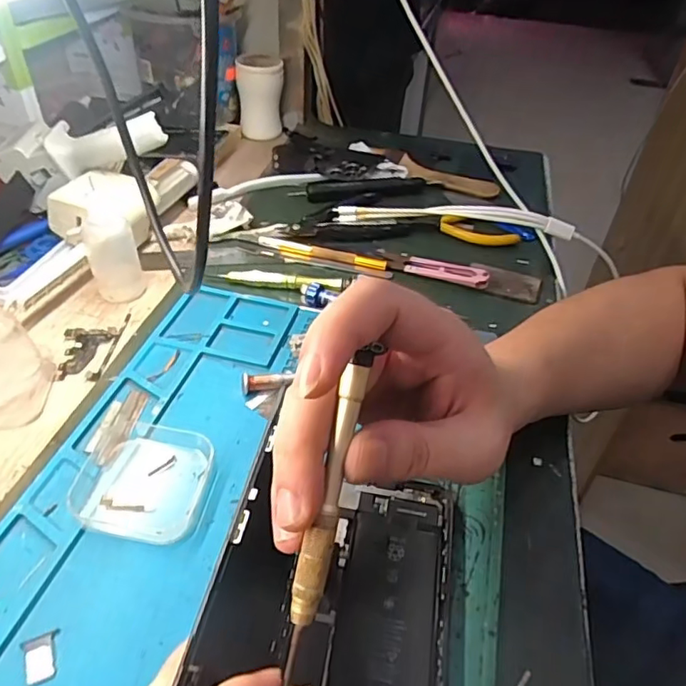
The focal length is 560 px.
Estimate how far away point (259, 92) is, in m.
0.64
